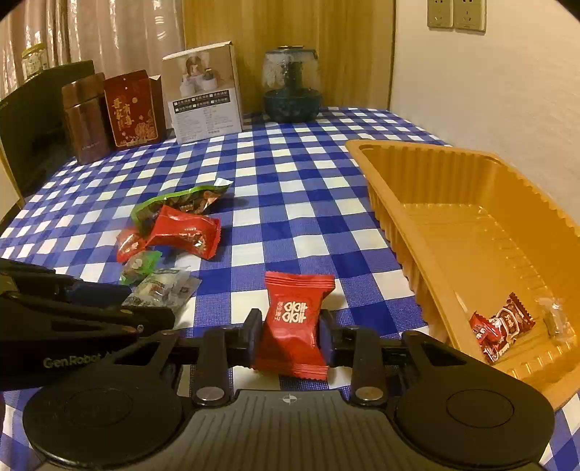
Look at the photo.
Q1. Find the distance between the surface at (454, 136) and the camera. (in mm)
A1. 422 mm.

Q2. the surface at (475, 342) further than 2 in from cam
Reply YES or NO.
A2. YES.

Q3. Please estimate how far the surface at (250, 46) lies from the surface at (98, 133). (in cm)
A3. 38.3 cm.

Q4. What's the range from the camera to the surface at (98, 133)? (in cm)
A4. 43.1 cm.

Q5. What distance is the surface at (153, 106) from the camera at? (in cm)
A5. 44.1 cm.

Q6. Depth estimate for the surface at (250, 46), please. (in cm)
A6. 47.6 cm.

